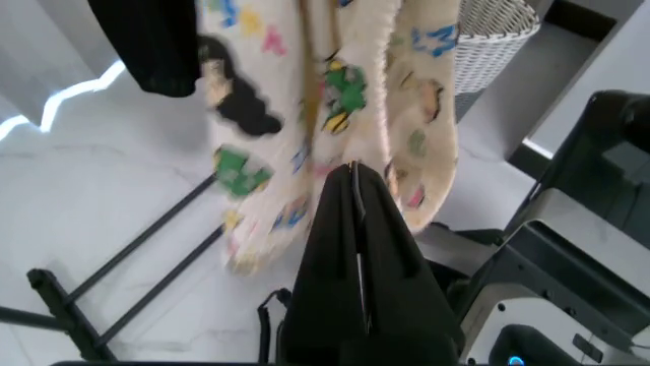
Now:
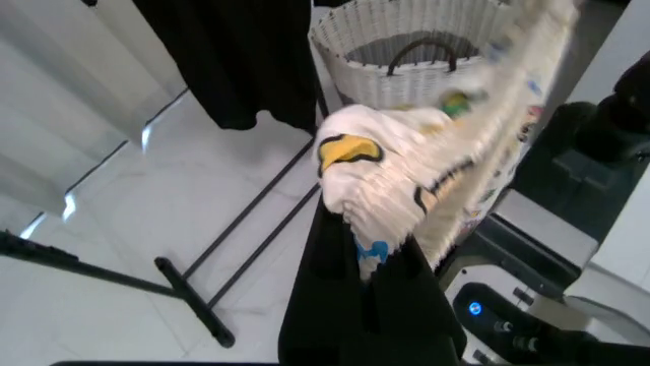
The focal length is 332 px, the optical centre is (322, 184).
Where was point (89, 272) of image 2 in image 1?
out of view
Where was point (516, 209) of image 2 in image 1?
[565, 218]
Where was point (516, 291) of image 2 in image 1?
[576, 340]
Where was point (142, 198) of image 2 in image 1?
[27, 188]
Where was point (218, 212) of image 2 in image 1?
[134, 213]
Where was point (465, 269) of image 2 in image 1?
[503, 304]
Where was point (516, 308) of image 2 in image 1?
[579, 364]
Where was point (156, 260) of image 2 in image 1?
[31, 273]
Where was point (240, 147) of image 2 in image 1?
[172, 135]
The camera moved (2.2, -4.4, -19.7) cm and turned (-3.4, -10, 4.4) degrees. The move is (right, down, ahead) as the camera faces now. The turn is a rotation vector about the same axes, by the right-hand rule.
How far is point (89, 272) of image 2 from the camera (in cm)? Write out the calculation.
Match in image 1: out of view, so can't triangulate
Depth by eye ≈ 68.1 cm
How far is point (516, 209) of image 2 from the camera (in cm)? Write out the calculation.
Match in image 1: (565, 218)
Lens distortion: small
Corrected for the turn = (565, 218) rotated by (3.4, 10, -4.4) degrees = (669, 178)
Parallax in x = 669 - 516 = 153 px
Pixels from centre = 669 - 322 = 347 px
Depth = (focal length · move right - pixels from centre · move ahead) / parallax = (332 · 2.2 - 347 · (-19.7)) / 153 = (730.4 - (-6835.9)) / 153 = 7566.3 / 153 = 49.5 cm
